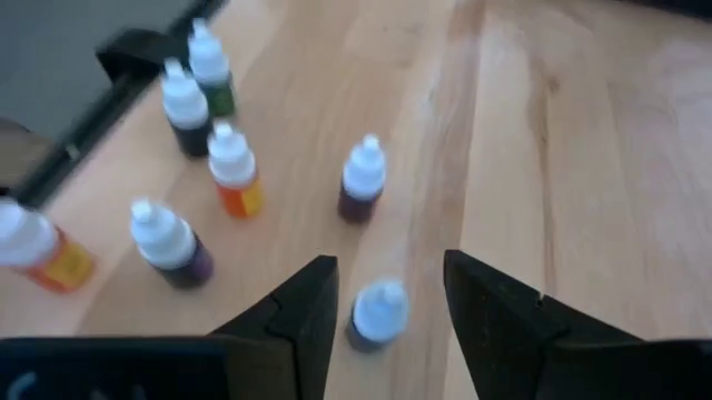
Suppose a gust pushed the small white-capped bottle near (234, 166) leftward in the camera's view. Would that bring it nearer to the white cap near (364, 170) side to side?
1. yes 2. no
2.
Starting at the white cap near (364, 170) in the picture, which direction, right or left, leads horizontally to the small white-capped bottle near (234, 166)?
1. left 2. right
1.
